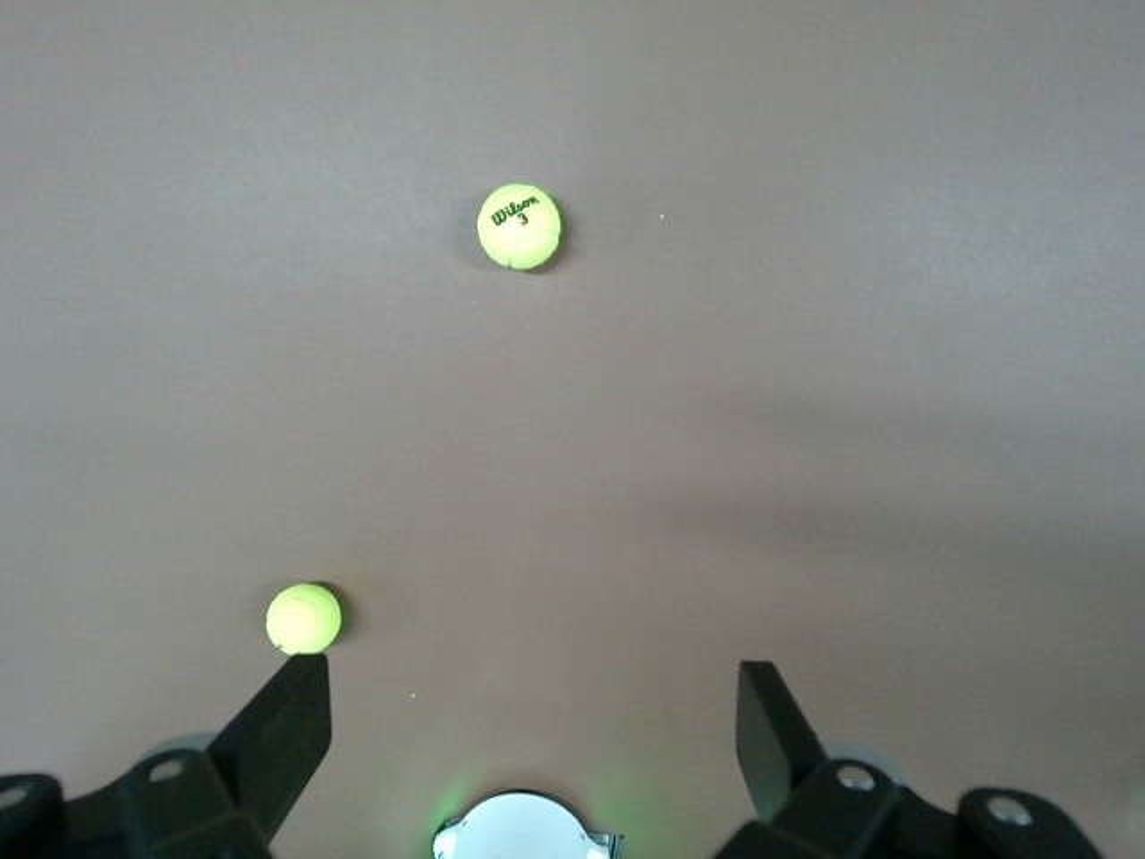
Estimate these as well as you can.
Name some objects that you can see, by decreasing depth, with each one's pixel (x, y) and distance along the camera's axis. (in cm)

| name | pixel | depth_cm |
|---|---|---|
| yellow tennis ball | [306, 618] | 64.6 |
| yellow tennis ball | [519, 226] | 55.5 |

